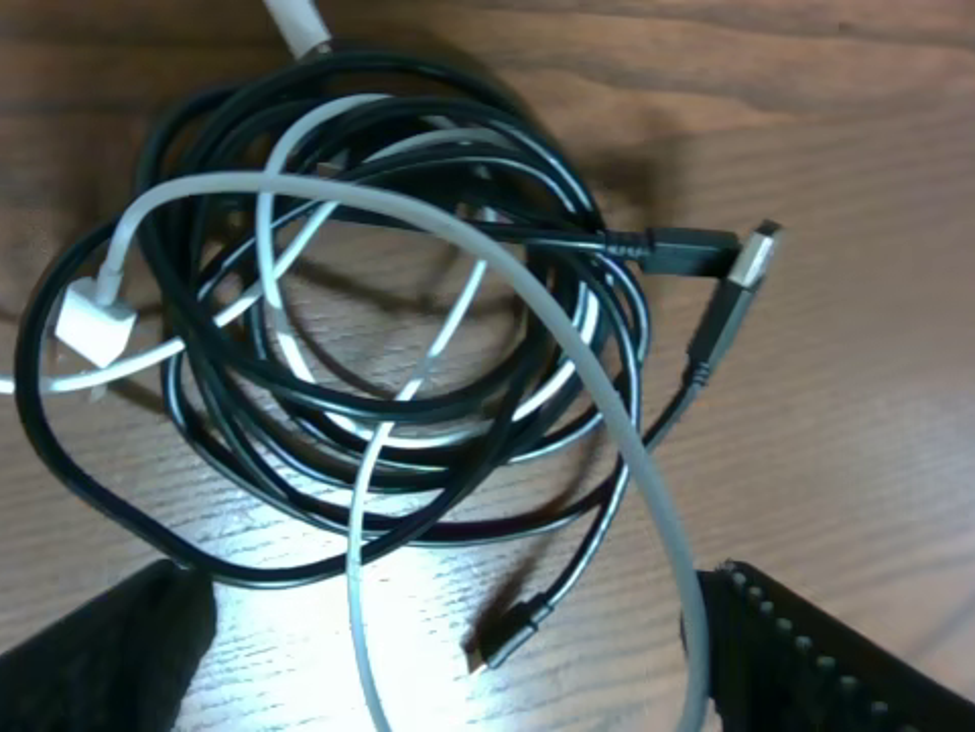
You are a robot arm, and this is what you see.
[request] Sweeping the black USB plug at [740, 285] closer to the small white plug at [94, 326]: fingers go on which side of the black USB plug at [740, 285], left or right, in the camera view?
Options: left | right
[reply] right
[request] Which way, left or right in the camera's view, would the black USB plug at [740, 285] move if kicked on the side turned away from the small white plug at [94, 326]?
Options: left | right
[reply] left
